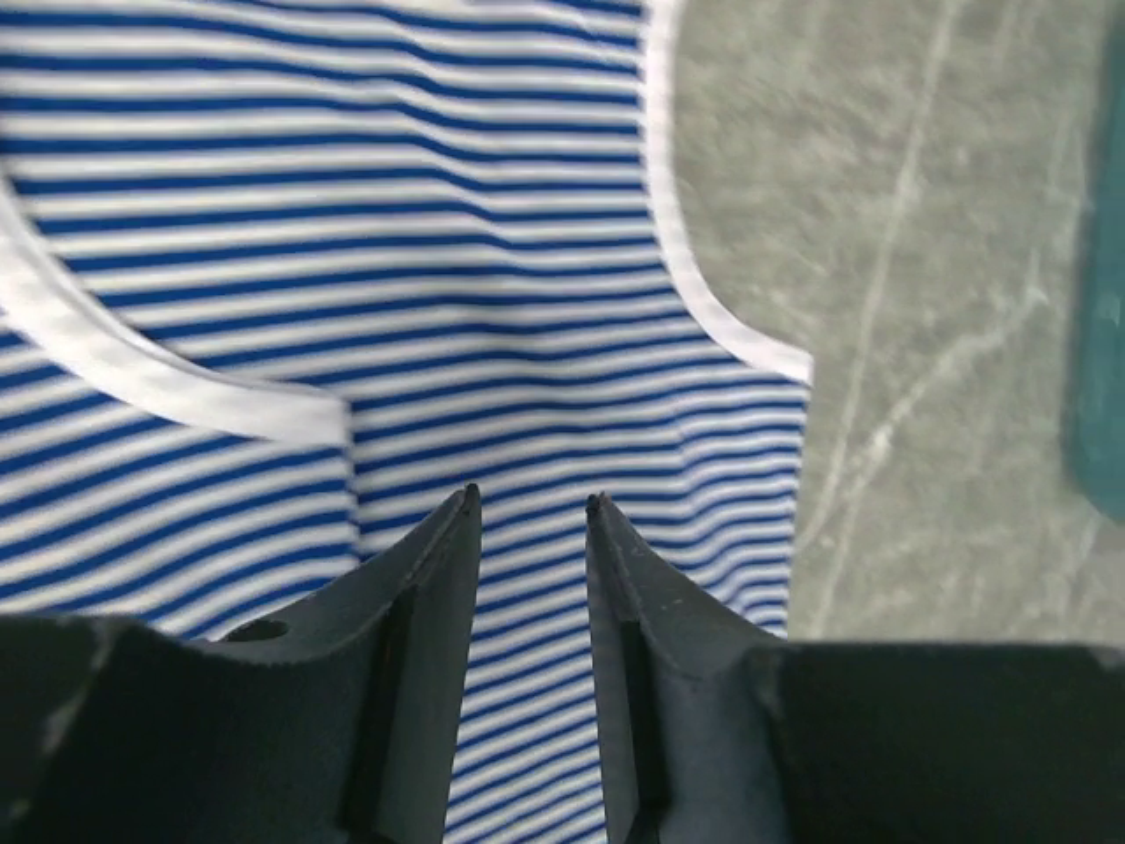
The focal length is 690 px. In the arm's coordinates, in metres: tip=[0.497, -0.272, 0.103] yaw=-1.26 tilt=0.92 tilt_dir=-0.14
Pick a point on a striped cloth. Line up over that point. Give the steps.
Striped cloth: at (345, 259)
Going straight down, the gripper lands at: (413, 461)
Gap right in the image ≈ -0.022 m
Gap up in the image ≈ 0.062 m
Image right, in the arm's axes = (cos(yaw), sin(yaw)) = (cos(-1.26), sin(-1.26)) = (0.306, -0.952)
Image up, in the arm's axes = (-sin(yaw), cos(yaw)) = (0.952, 0.306)
Move = gap right × image right + gap up × image up = -0.022 × (0.306, -0.952) + 0.062 × (0.952, 0.306) = (0.052, 0.040) m
New position = tip + move = (0.497, -0.272) + (0.052, 0.040) = (0.549, -0.232) m
Distance to move = √(0.052² + 0.040²) = 0.066 m
Lined up to begin with (within 0.02 m)? 0.066 ≥ 0.02, so no
